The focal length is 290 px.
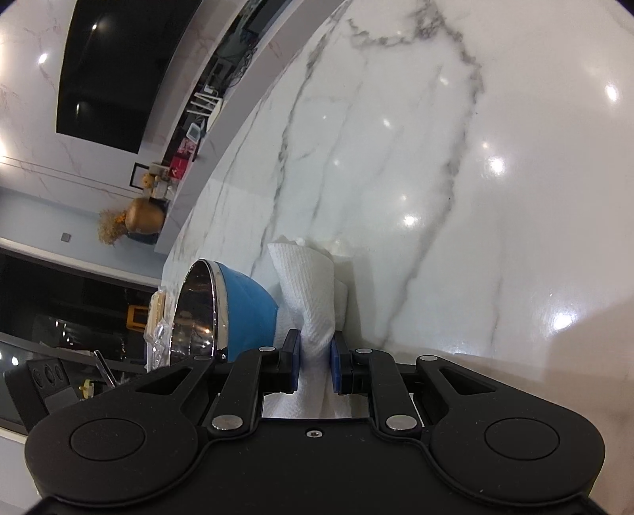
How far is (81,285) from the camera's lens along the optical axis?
2424mm

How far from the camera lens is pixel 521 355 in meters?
0.088

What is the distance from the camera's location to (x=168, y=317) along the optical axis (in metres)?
0.649

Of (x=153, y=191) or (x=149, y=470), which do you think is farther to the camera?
(x=153, y=191)

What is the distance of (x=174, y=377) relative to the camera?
2.91 inches

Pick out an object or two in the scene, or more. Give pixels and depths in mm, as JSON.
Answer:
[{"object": "crumpled white paper towel", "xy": [313, 293], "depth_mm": 136}]

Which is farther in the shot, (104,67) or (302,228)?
(104,67)

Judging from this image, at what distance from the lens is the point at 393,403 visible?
0.208ft

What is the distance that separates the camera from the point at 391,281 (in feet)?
0.494

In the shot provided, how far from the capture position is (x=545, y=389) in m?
0.076

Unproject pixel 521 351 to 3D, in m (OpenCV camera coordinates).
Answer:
(0.078, 0.032, 0.089)

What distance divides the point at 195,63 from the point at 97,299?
8.583 ft

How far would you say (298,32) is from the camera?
3.248 feet

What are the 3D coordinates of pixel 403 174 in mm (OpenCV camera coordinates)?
(51, -53, 159)

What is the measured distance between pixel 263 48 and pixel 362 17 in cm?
112.7

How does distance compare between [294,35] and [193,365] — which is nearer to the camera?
[193,365]

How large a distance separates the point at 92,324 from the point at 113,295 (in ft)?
1.637

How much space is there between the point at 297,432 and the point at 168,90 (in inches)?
75.62
